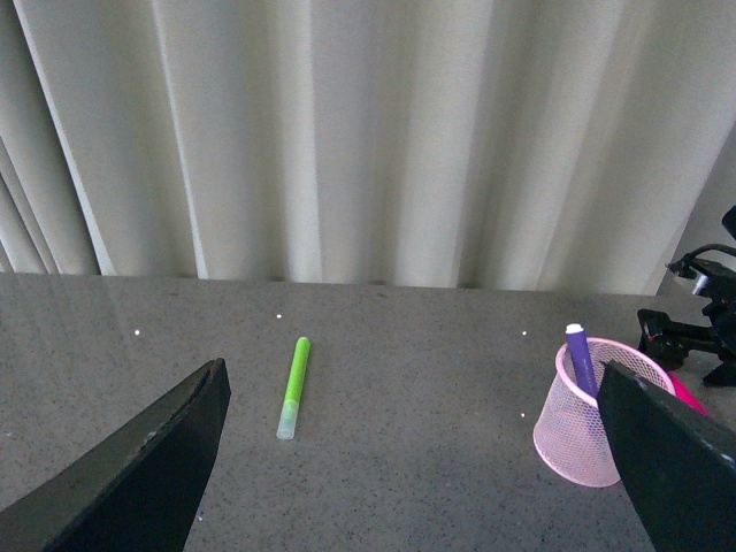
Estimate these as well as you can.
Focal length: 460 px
**Along the viewing direction, how far away is the point at [296, 27]? Tell me briefly.**
463 mm.

**How much distance separates the camera from the point at [168, 208]? Tell me briefly.**
Its depth is about 627 mm.

**Less than 300 mm from the camera: is that where the point at [545, 535] is?**
No.

